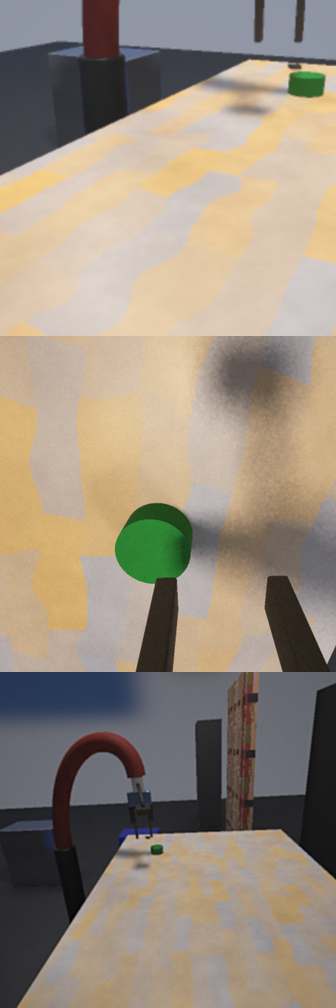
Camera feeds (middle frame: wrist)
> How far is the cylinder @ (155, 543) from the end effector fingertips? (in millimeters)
61
